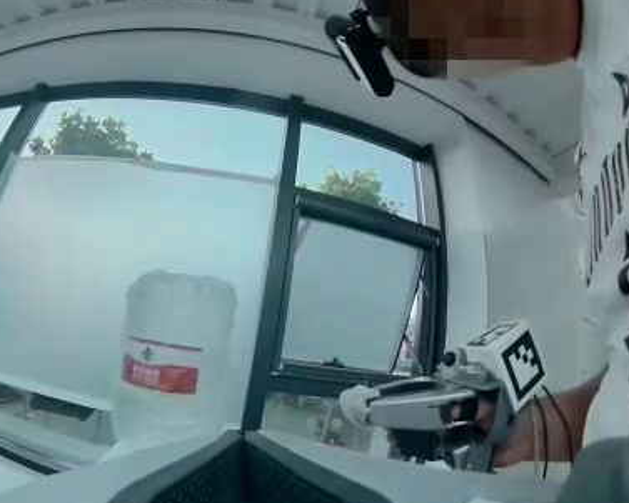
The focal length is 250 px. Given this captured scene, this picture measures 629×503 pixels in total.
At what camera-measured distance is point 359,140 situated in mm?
1686

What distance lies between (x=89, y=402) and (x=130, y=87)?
1818 millimetres

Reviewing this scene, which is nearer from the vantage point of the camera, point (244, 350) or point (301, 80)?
point (244, 350)

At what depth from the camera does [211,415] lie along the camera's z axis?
0.427 meters

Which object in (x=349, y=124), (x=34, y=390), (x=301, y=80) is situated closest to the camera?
(x=34, y=390)

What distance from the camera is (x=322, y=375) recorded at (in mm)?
1019

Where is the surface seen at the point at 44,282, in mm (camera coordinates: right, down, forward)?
(-1237, 70, 745)

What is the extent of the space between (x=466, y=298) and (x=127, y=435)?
145.9 centimetres

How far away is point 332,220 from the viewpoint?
1.318m

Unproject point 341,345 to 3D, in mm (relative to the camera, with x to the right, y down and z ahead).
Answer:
(154, 480, 1273)

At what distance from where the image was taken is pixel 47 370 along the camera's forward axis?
0.627m

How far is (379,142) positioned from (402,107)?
0.863 ft

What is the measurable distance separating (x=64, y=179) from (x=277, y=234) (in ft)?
3.894

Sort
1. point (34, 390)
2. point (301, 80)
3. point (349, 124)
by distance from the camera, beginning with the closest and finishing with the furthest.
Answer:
point (34, 390) → point (301, 80) → point (349, 124)

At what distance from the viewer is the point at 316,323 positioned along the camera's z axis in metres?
1.234

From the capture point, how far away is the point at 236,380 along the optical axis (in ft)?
3.066

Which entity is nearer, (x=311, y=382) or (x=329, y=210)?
(x=311, y=382)

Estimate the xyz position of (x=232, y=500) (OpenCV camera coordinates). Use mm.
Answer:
(-26, 96, 64)

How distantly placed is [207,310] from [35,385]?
110.9cm

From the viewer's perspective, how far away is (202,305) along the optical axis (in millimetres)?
476

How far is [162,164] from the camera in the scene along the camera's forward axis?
1143mm

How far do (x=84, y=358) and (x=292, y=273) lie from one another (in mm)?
1030

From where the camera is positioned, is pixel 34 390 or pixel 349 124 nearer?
pixel 34 390
